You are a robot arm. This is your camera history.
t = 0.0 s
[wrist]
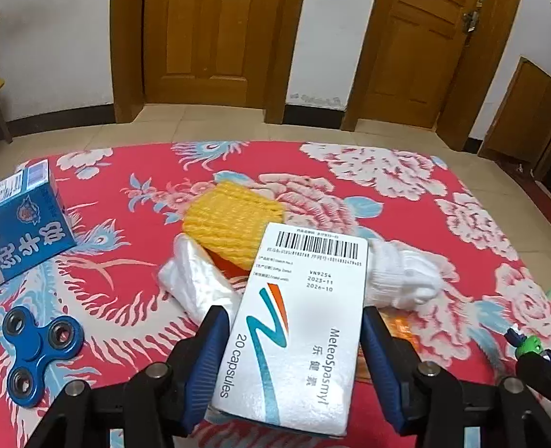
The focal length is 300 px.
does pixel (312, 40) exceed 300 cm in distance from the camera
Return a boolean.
false
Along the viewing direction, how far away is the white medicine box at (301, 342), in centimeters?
10.3 cm
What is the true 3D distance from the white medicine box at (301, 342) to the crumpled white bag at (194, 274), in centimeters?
8.4 cm
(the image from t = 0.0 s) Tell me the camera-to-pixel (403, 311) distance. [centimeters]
19.0 cm
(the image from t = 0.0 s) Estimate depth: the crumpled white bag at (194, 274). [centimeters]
16.3 cm
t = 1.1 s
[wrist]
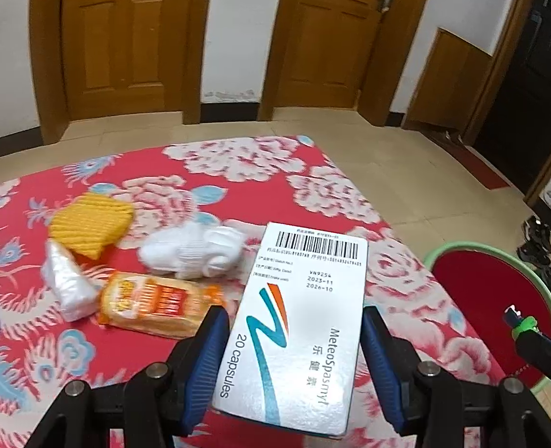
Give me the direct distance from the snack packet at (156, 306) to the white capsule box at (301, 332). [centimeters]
12.5 cm
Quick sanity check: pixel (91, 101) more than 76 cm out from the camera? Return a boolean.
true
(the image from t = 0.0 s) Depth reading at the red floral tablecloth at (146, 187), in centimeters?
26.0 cm
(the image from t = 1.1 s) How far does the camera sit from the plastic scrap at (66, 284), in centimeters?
17.8 cm
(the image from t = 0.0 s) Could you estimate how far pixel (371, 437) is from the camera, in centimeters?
12.7 cm
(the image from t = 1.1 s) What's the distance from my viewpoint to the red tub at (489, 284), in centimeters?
37.6 cm
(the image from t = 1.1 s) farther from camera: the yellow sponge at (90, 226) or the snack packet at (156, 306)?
the yellow sponge
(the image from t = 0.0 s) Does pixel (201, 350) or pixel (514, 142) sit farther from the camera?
pixel (514, 142)
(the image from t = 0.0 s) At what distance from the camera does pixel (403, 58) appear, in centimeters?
161.0 cm
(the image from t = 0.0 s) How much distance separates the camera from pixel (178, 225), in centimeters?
22.9 cm
